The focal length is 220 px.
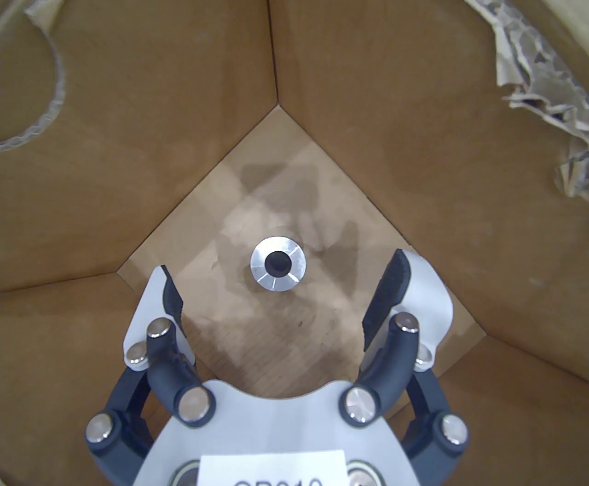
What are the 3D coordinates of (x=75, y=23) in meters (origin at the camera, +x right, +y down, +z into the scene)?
(-0.069, -0.073, 0.062)

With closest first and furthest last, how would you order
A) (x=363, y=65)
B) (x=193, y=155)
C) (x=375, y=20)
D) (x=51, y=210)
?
1. (x=375, y=20)
2. (x=363, y=65)
3. (x=51, y=210)
4. (x=193, y=155)

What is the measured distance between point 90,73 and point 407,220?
0.198 meters

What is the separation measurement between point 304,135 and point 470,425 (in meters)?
0.250

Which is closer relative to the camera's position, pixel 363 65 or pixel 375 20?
pixel 375 20

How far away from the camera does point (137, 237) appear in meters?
0.197

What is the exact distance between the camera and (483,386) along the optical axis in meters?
0.150

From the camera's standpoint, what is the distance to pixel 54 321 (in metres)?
0.138

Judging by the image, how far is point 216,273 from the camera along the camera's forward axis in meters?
0.209

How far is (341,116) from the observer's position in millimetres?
135

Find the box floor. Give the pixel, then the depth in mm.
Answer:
[286,341], 210 mm

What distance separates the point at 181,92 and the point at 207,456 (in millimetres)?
153

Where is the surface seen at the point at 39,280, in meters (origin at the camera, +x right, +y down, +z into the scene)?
(-0.167, 0.024, 0.143)

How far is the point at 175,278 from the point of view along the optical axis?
210 millimetres

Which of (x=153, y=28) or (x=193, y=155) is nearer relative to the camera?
(x=153, y=28)

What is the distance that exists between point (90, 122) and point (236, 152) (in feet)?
0.387

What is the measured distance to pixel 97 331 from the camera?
157mm

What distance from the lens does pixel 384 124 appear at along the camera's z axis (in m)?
0.110

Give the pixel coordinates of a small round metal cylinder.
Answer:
(278, 264)
